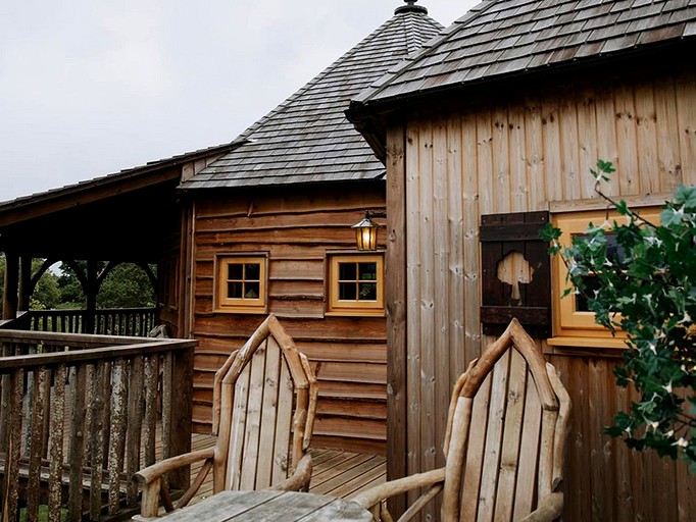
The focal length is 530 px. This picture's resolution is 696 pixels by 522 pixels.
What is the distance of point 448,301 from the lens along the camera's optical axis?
11.0 ft

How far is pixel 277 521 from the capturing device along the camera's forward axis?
5.53 feet

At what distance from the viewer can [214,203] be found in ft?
20.7

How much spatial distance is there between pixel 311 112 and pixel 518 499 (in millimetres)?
6019

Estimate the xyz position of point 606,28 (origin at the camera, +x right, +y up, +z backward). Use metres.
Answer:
(1.48, 1.34, -3.03)

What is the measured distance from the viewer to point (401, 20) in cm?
851

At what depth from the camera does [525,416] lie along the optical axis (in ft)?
7.71

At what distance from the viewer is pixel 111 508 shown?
10.8ft

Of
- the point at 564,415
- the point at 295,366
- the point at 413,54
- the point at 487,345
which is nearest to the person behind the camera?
the point at 564,415

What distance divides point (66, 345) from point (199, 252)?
2.48m

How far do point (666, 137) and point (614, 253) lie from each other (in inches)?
26.3

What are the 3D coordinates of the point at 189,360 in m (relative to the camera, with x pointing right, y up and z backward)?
(-1.15, -0.72, -3.82)

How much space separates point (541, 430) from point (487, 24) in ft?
9.44

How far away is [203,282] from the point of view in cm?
625

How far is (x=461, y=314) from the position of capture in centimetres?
331

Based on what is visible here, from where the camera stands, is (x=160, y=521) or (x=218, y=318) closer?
(x=160, y=521)

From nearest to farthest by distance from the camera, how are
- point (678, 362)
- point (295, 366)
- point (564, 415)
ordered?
point (678, 362) → point (564, 415) → point (295, 366)

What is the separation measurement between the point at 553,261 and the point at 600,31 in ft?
4.43

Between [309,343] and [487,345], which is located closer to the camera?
[487,345]

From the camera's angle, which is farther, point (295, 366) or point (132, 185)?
point (132, 185)

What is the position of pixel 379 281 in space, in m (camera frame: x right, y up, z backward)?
(0.33, -0.22, -5.57)

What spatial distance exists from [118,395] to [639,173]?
3.38m

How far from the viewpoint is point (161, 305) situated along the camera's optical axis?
818 centimetres
